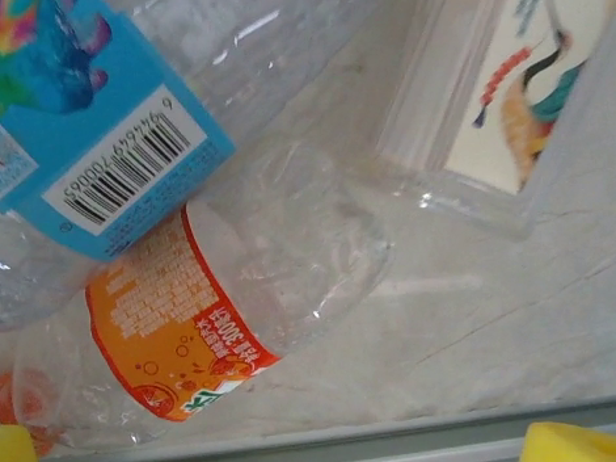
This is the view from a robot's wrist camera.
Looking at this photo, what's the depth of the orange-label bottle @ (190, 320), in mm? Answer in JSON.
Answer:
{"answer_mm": 138}
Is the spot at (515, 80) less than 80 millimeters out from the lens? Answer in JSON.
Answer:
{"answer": false}
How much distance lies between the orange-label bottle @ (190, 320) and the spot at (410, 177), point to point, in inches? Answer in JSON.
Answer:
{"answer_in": 2.9}
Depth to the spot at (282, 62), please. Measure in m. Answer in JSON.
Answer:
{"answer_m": 0.144}
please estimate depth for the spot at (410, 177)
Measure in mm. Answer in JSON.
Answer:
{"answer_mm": 151}
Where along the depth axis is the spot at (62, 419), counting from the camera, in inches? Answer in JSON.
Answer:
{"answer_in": 5.8}
